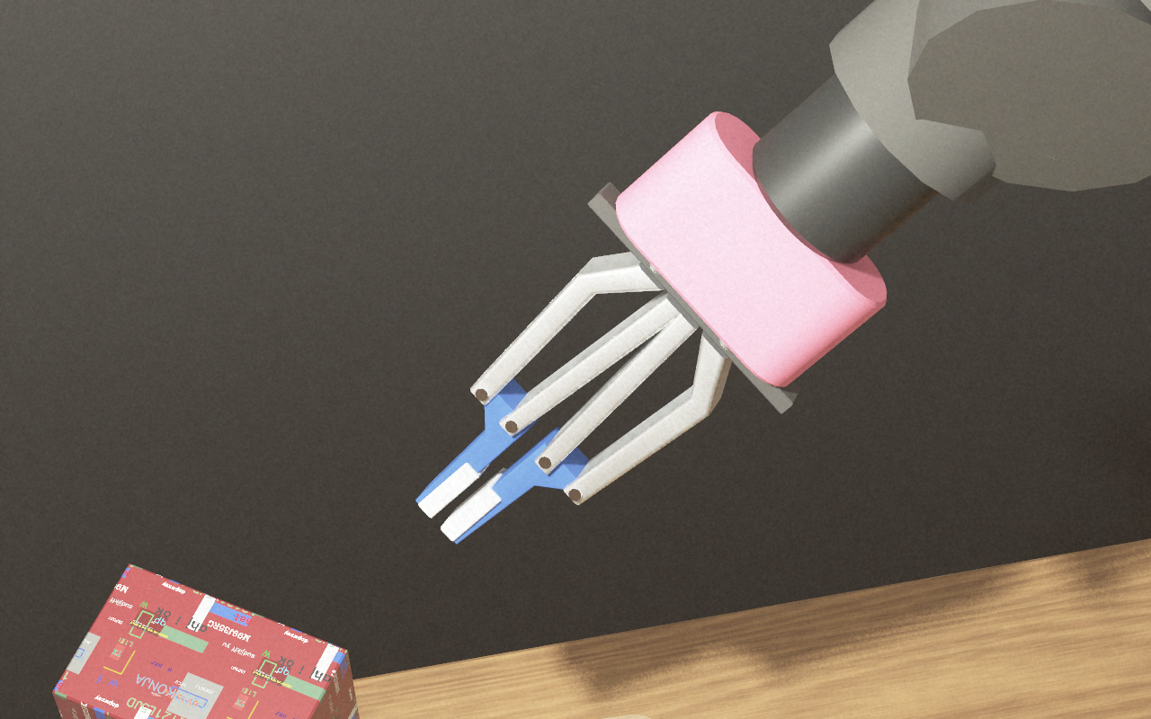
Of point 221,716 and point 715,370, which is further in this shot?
point 221,716

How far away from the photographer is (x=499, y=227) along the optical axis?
1.489 meters

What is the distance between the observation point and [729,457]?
1.726 metres

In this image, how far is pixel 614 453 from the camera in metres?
0.989

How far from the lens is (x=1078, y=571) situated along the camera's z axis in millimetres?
1272

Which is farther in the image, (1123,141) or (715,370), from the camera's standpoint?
(715,370)

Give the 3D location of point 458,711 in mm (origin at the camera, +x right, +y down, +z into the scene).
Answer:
(-50, 150, 1240)

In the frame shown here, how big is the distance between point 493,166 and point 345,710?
414 millimetres

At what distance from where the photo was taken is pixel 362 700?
1.243 metres

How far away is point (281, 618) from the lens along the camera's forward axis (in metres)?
1.785

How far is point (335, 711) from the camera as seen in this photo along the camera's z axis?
1.090m

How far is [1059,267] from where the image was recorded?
5.316ft

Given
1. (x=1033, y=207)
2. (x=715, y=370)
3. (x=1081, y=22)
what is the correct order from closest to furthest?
(x=1081, y=22) → (x=715, y=370) → (x=1033, y=207)

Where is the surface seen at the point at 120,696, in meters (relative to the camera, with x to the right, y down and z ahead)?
(-0.166, 0.123, 1.067)

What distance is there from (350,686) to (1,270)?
16.91 inches

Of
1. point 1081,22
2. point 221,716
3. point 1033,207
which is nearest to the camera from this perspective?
point 1081,22

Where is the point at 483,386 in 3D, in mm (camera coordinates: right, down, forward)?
(-31, 9, 993)

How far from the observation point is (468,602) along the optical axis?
71.39 inches

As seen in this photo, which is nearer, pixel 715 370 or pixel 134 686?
pixel 715 370

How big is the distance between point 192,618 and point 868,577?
0.870m

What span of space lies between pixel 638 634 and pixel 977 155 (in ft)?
1.361

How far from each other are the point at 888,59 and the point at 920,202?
0.176 feet

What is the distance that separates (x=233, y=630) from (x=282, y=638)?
0.062 feet
